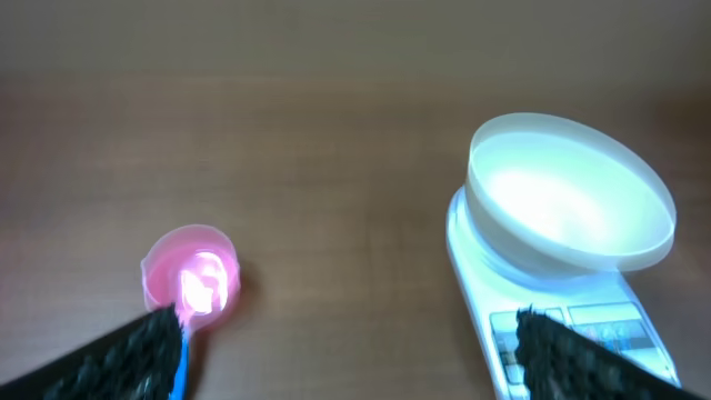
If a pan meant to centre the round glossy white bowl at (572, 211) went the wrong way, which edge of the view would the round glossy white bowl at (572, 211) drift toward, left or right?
right
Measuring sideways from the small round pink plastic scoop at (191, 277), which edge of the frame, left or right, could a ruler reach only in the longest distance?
right
